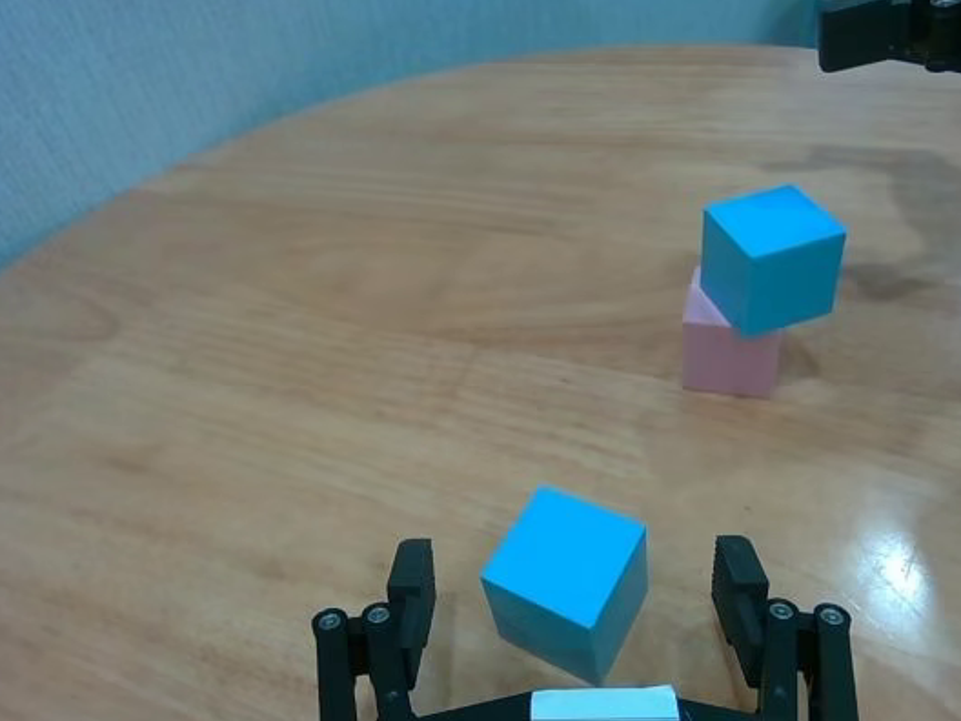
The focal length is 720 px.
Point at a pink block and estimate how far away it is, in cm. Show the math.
Pixel: (725, 361)
Edges: (685, 329), (779, 338)
Apparent size = √((779 − 685)² + (338 − 329)²) = 94 px
Physical size ≈ 2.9 cm
Depth = focal length × physical size ÷ apparent size = 720 × 2.9 ÷ 94 = 22.2 cm
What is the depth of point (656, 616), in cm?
18.6
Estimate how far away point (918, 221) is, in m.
0.29
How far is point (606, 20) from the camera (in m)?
0.75
